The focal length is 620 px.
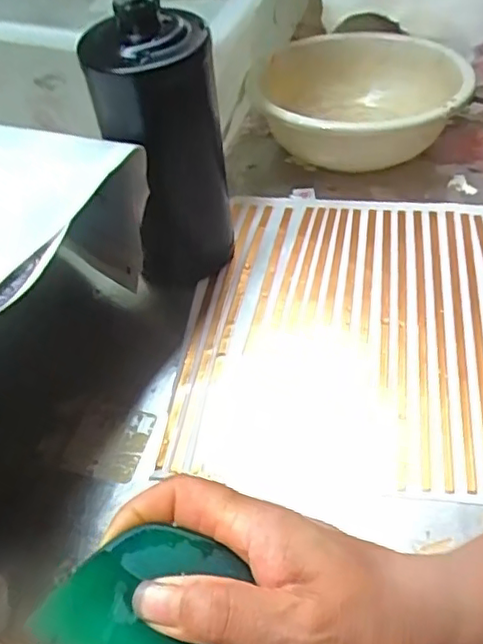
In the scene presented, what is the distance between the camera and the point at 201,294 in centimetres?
46.0

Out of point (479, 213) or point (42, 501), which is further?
point (479, 213)

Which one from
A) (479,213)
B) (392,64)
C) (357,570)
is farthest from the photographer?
(392,64)

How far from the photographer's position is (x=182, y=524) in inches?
9.60

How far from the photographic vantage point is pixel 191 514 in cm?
24.2

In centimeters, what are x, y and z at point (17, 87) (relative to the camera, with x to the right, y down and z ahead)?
(-17.8, -18.6, 49.9)

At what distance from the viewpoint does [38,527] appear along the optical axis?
0.375 metres

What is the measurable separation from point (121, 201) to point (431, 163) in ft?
1.005

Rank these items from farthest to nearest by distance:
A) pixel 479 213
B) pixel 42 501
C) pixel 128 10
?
pixel 479 213 → pixel 42 501 → pixel 128 10

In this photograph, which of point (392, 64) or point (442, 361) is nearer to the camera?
point (442, 361)

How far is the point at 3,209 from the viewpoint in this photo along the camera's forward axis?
387 millimetres

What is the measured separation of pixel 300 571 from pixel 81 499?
192 mm

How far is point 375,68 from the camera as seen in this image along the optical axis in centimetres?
63.8

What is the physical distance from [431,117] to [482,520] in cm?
32.0

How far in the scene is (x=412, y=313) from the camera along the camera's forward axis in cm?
44.2

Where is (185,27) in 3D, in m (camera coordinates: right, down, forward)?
(-0.032, -0.169, 0.364)

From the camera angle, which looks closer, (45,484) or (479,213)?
(45,484)

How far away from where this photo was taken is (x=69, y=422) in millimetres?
405

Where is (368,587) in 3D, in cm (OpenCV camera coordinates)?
(4.4, 9.2, 21.2)

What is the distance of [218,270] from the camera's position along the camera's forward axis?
470mm

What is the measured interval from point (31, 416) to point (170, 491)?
258mm

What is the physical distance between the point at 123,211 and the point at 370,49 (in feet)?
1.176

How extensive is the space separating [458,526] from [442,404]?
0.078 meters
